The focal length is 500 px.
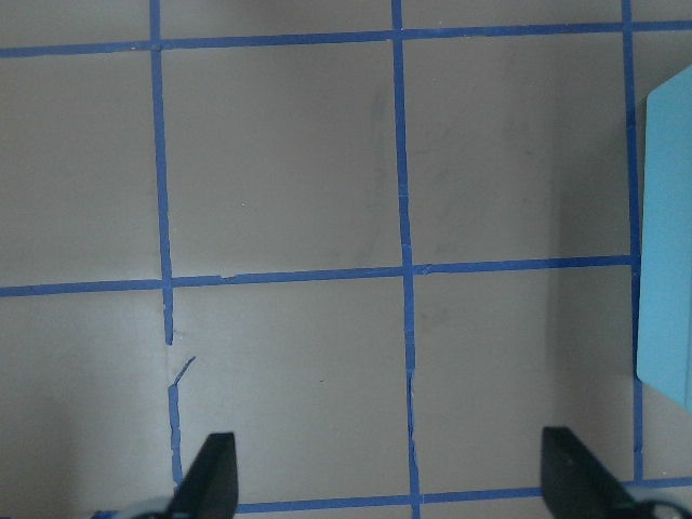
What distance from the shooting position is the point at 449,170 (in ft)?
1.688

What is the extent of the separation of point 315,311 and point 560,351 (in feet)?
0.849

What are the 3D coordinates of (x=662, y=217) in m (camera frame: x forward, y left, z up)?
(0.488, -0.305, 0.041)

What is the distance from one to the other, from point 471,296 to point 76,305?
0.406 m

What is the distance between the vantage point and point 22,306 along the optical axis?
51.2 centimetres

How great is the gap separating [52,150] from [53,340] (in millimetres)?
193

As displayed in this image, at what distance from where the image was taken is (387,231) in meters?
0.516

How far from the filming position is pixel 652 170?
50.6 cm

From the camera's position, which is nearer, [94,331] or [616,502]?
[616,502]

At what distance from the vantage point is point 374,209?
515mm

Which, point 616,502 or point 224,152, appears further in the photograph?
point 224,152

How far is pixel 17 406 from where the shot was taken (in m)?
0.516

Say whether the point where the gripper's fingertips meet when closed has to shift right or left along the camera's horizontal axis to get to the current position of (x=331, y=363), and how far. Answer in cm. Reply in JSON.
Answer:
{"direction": "left", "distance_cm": 2.9}

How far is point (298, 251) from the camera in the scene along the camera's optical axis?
515 millimetres

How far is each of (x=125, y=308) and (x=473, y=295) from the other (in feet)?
1.169

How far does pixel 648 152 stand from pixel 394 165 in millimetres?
260

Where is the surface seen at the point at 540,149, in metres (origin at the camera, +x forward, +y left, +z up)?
(0.516, -0.197, 0.113)

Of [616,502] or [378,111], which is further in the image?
[378,111]

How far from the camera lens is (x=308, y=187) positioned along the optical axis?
51.3 centimetres

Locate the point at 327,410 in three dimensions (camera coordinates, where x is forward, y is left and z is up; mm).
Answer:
(521, 22, -156)

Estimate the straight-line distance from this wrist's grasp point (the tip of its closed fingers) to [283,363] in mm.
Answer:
370

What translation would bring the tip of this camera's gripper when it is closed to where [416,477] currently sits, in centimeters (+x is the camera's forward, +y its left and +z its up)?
(36.6, -6.0, -17.0)

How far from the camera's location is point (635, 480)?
20.89 inches

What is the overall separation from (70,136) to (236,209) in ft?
0.595

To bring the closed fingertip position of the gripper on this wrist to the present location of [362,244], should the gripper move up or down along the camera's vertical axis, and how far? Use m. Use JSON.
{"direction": "up", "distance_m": 0.073}
